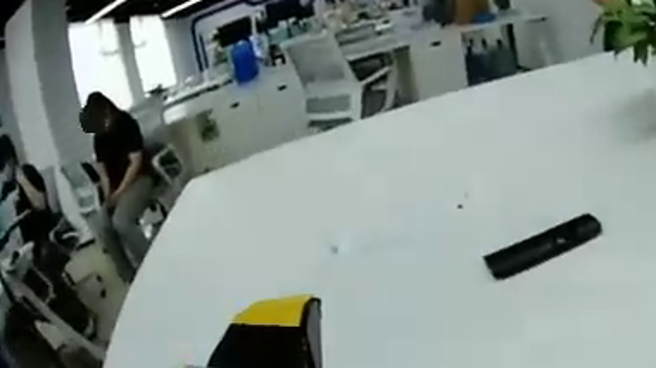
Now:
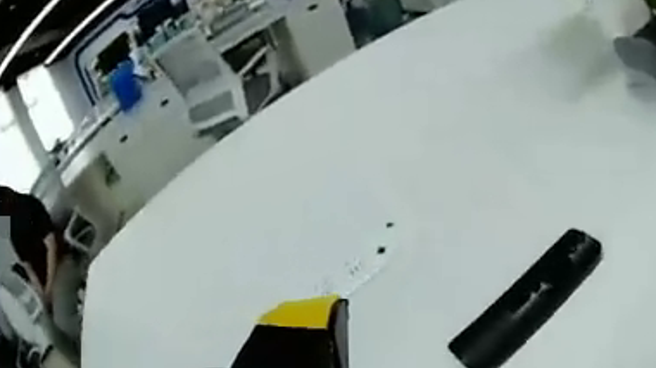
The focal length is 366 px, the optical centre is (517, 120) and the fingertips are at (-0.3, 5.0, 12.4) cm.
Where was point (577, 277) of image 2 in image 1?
[580, 241]
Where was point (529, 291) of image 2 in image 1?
[547, 240]
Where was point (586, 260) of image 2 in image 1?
[590, 233]
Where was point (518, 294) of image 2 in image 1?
[539, 240]
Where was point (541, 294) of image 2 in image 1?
[553, 243]
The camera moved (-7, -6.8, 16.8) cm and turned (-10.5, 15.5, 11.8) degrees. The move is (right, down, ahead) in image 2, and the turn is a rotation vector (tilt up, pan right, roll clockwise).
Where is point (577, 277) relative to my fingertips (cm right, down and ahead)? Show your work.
In image 1: (580, 241)
Lens distortion: small
Without the rotation = (580, 241) rotated by (10.5, -15.5, -11.8) degrees = (496, 164)
Shift in y = 164 - 277 = -113 px
Pixels from centre = 164 - 120 = 44 px
Depth = (focal length × move down - pixels from centre × move ahead) / shift = (366 × (-6.8) - 44 × 16.8) / (-113) = (-2488.8 - 739.2) / (-113) = -3228 / (-113) = 28.6 cm
Right of the camera ≈ 5.1 cm
Down from the camera ≈ 13.2 cm
From the fingertips = (right, down, depth) - fingertips = (5.1, 13.2, 28.6) - (-0.3, 5.0, 12.4) = (5.4, 8.2, 16.2) cm
Between the fingers? no
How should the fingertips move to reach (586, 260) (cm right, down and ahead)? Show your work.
In image 1: (590, 233)
Lens distortion: small
Without the rotation = (590, 233) rotated by (10.5, -15.5, -11.8) degrees = (503, 155)
Shift in y = 155 - 260 = -105 px
Pixels from centre = 155 - 120 = 35 px
Depth = (focal length × move down - pixels from centre × move ahead) / shift = (366 × (-6.8) - 35 × 16.8) / (-105) = (-2488.8 - 588) / (-105) = -3076.8 / (-105) = 29.3 cm
Right of the camera ≈ 5.9 cm
Down from the camera ≈ 11.9 cm
From the fingertips = (right, down, depth) - fingertips = (5.9, 11.9, 29.3) - (-0.3, 5.0, 12.4) = (6.2, 6.9, 16.9) cm
Between the fingers? no
